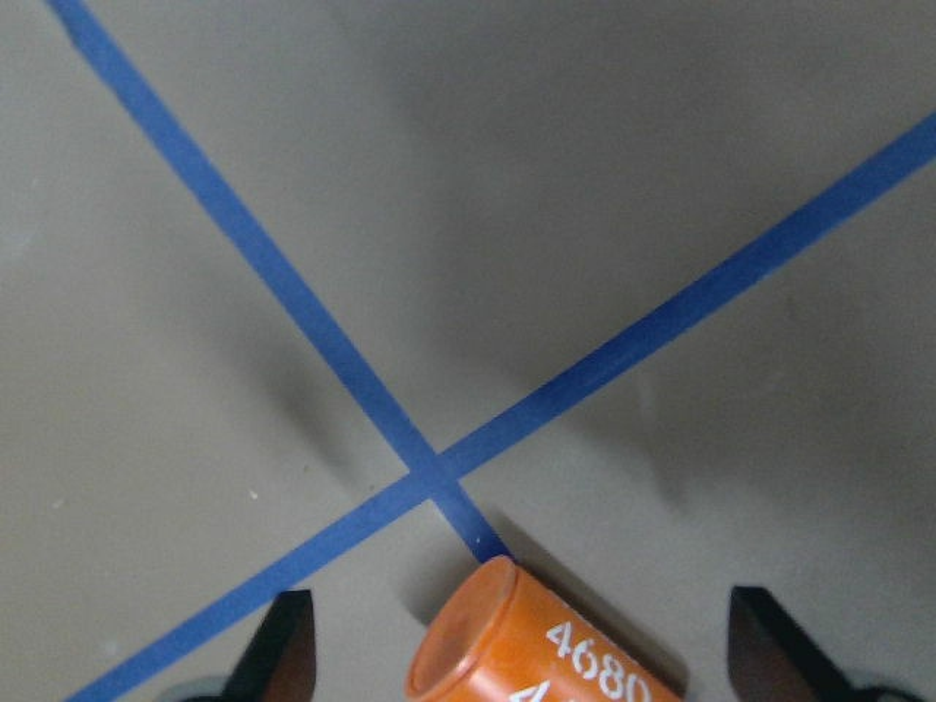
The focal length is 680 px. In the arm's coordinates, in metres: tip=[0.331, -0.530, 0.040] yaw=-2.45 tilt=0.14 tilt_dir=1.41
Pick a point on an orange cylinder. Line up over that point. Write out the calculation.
Orange cylinder: pixel (534, 650)
Going straight down, the gripper lands at: (527, 522)
Error right in the image ≈ 0.003 m
Error up in the image ≈ -0.018 m
Image right, in the arm's axes = (cos(yaw), sin(yaw)) = (cos(-2.45), sin(-2.45)) = (-0.770, -0.638)
Image up, in the arm's axes = (-sin(yaw), cos(yaw)) = (0.638, -0.770)
Move = error right · image right + error up · image up = 0.003 · (-0.770, -0.638) + (-0.018) · (0.638, -0.770) = (-0.014, 0.012) m
Goal = tip + move = (0.331, -0.530) + (-0.014, 0.012) = (0.317, -0.518) m
Length of the move = √((-0.014)² + 0.012²) = 0.018 m
Lined up to begin with (within 0.02 m)? 0.018 < 0.02, so yes
